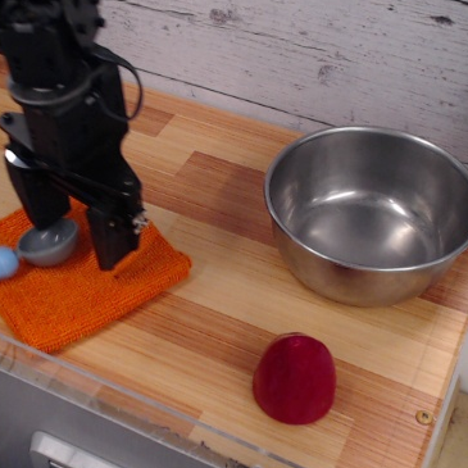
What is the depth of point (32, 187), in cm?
44.1
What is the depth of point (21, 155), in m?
0.429
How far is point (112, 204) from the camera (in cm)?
39.5
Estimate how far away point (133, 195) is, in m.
0.392
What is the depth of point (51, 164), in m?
0.398
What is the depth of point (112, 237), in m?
0.405
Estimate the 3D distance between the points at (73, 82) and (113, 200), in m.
0.062
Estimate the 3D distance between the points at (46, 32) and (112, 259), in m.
0.129
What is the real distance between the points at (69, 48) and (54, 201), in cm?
12.2
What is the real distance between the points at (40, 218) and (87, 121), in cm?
9.0
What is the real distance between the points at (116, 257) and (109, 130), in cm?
6.8
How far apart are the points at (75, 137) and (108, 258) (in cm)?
6.9
